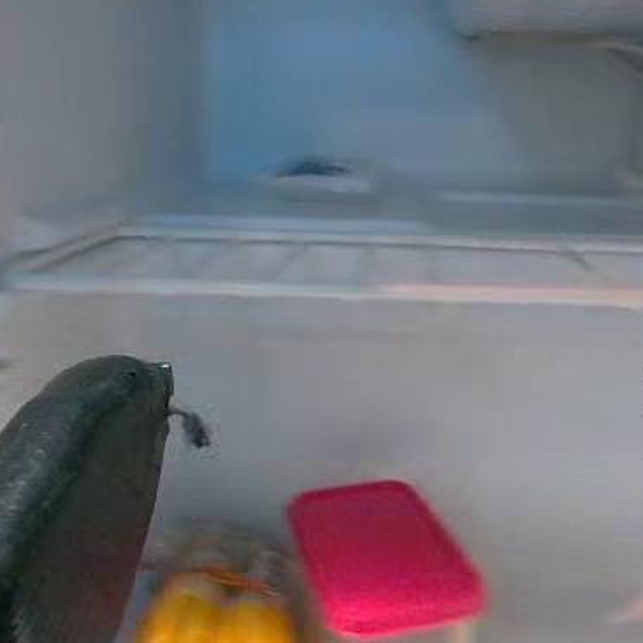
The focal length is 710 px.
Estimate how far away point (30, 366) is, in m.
0.263
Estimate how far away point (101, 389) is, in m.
0.079
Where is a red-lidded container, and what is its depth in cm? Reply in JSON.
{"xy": [397, 596], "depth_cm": 26.7}
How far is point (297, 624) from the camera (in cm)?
28.4
